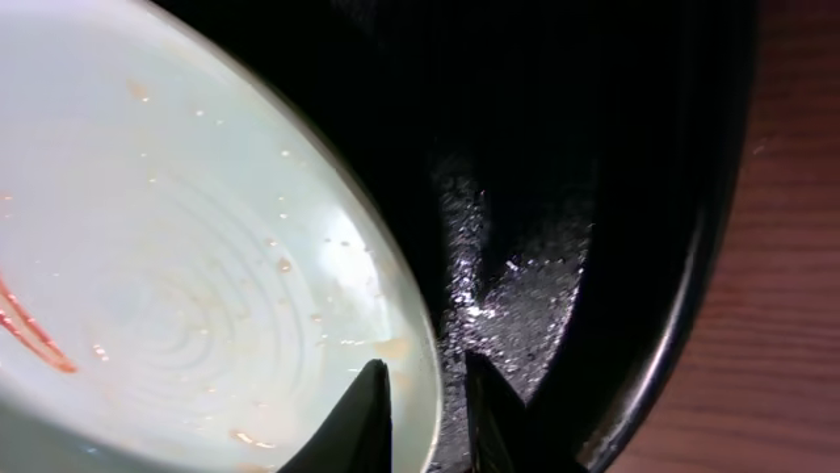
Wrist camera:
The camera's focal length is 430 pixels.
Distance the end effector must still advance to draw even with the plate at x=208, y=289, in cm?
Roughly 3.4 cm.
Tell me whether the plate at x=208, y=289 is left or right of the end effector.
Pretty sure it's left.
